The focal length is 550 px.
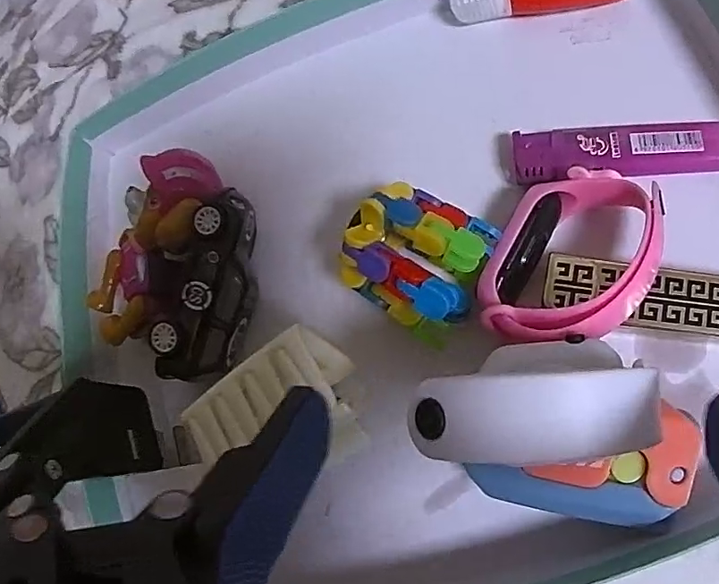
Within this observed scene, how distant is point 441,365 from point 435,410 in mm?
64

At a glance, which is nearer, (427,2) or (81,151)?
(427,2)

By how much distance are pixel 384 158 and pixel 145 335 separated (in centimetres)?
11.9

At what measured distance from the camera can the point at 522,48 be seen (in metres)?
0.200

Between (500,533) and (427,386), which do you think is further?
(500,533)

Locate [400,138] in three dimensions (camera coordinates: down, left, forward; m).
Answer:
(-0.060, -0.015, 0.209)

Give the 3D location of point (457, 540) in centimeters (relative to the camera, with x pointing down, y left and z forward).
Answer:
(8.4, -2.8, 17.0)

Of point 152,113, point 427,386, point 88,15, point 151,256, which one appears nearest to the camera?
point 427,386

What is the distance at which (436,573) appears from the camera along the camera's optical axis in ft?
0.559

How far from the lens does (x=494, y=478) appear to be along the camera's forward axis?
0.502 ft

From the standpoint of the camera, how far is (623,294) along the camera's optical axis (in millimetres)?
141

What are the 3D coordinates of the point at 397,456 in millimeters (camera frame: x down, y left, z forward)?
(56, -11, 183)

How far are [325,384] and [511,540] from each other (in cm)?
8.2

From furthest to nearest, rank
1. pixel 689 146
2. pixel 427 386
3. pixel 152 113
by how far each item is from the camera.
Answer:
pixel 152 113
pixel 689 146
pixel 427 386

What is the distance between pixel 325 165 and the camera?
0.217 metres

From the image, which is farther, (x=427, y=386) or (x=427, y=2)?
(x=427, y=2)

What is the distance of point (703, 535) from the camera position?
0.408ft

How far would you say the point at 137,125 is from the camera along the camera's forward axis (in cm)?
25.2

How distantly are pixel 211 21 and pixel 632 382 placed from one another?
0.267 meters

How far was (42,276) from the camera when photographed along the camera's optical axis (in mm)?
272

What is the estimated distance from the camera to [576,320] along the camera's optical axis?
146 mm

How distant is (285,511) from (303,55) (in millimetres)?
200

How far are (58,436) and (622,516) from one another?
164mm
